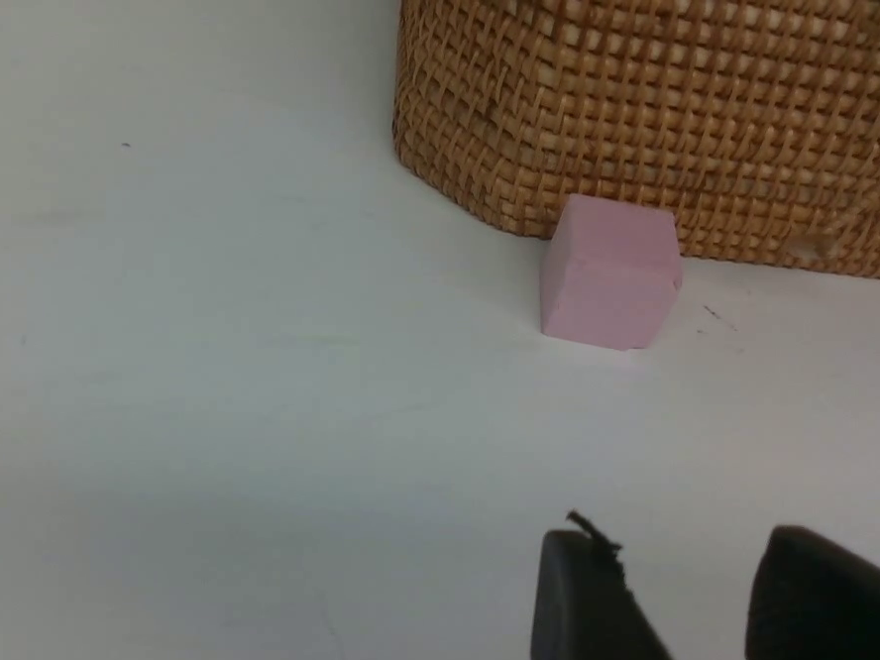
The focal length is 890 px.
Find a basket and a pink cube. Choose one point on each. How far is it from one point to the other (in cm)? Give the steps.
Basket: pixel (757, 115), depth ~ 29.3 cm
Pink cube: pixel (611, 264), depth ~ 28.0 cm
Gap in the image plane ~ 7.1 cm
Depth gap = 29.3 - 28.0 = 1.3 cm
Straight-line distance = sqrt(gap in the image plane**2 + depth gap**2) = sqrt(7.1**2 + 1.3**2) = 7.2 cm
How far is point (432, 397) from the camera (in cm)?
28.5
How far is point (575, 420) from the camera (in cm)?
28.7
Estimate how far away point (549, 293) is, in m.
0.31
